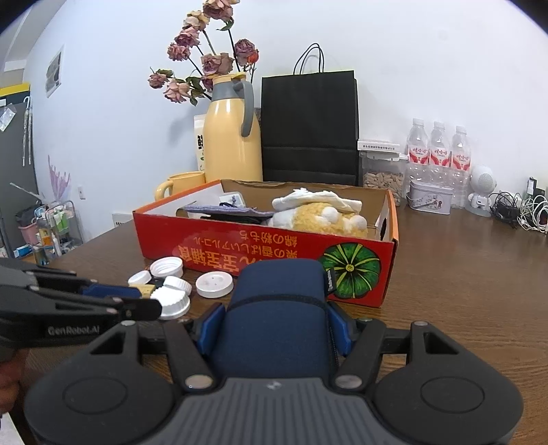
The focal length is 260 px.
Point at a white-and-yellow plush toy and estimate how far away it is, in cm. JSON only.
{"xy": [318, 212], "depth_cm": 27.1}
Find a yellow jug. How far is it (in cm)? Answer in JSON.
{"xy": [231, 125], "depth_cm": 50.5}
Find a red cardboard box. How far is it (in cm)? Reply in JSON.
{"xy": [208, 246], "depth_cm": 27.4}
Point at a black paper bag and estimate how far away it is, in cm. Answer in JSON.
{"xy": [309, 113], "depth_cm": 56.7}
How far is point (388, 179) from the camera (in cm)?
53.5
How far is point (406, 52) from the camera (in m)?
0.474
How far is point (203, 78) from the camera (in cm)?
52.1
